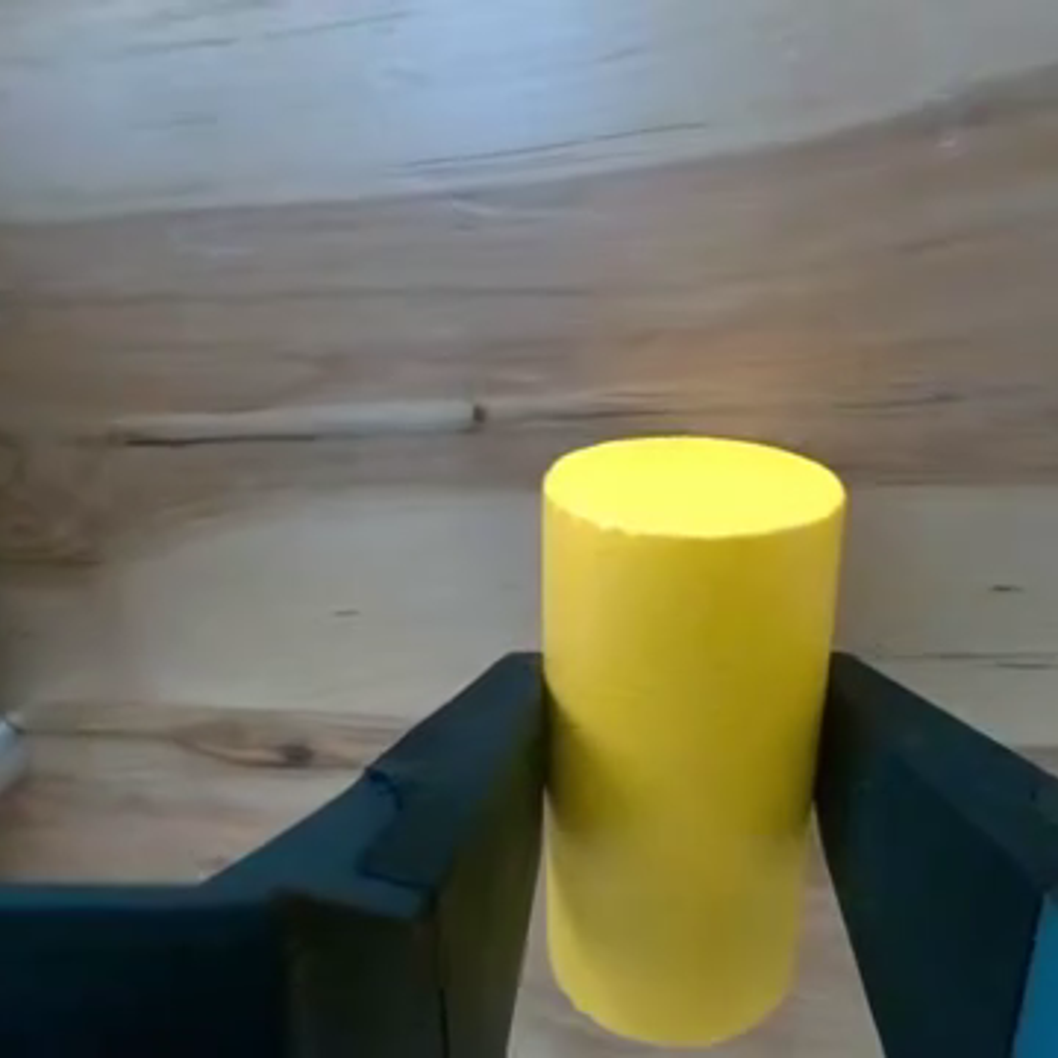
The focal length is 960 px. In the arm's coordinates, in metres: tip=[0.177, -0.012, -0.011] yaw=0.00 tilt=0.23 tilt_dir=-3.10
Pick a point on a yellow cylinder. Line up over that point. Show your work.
Yellow cylinder: pixel (689, 518)
Spot straight below the gripper: (688, 704)
Error right in the picture ≈ 0.002 m
Error up in the picture ≈ 0.028 m
Picture right, in the arm's axes = (cos(yaw), sin(yaw)) = (cos(0.00), sin(0.00)) = (1.000, 0.000)
Picture up, in the arm's axes = (-sin(yaw), cos(yaw)) = (0.000, 1.000)
Move = error right * picture right + error up * picture up = 0.002 * (1.000, 0.000) + 0.028 * (0.000, 1.000) = (0.002, 0.028) m
New position = tip + move = (0.177, -0.012) + (0.002, 0.028) = (0.179, 0.016) m
Length of the move = sqrt(0.002^2 + 0.028^2) = 0.028 m
Lined up before moving (within 0.02 m)? 0.028 >= 0.02, so no
